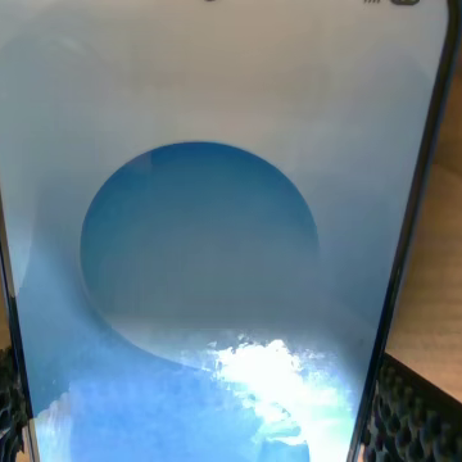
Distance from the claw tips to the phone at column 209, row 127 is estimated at 2.3 inches.
